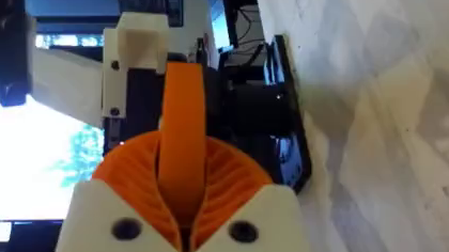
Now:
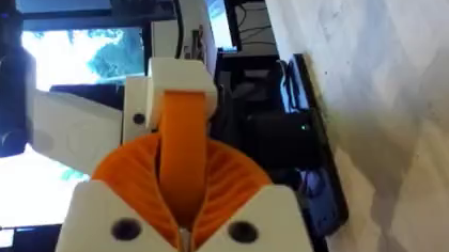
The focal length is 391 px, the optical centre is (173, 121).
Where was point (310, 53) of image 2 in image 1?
[288, 33]
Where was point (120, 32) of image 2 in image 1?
hidden
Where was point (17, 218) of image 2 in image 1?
[16, 213]
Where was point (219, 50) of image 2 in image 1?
[219, 51]
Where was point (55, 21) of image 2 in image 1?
[64, 26]
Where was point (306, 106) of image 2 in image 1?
[282, 79]
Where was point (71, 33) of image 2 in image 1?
[79, 37]
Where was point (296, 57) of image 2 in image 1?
[277, 37]
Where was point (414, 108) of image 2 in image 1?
[358, 60]
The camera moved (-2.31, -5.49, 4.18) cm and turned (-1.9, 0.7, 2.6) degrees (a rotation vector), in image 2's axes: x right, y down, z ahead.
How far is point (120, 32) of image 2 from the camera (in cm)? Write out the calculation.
Match in image 1: hidden, so can't triangulate
Estimated depth ≈ 379.2 cm
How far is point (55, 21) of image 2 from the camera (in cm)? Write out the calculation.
Match in image 1: (64, 26)
Lens distortion: small
Without the rotation = (64, 26) rotated by (1.9, -0.7, -2.6) degrees = (53, 17)
Disparity in y = 17 - 21 = -4 px, too small to triangulate
Estimated depth ≈ 377.8 cm
